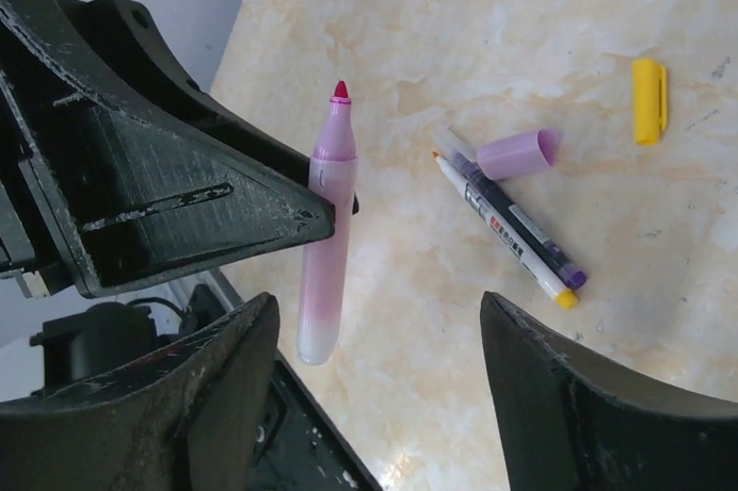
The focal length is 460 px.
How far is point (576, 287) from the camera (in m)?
0.238
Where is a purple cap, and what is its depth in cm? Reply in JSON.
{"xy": [515, 156], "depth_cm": 25.5}
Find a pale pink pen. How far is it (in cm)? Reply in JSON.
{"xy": [333, 161], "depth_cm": 14.8}
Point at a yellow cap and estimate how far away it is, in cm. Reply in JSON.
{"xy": [650, 75], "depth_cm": 22.3}
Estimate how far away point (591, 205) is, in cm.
24.3
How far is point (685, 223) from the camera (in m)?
0.213
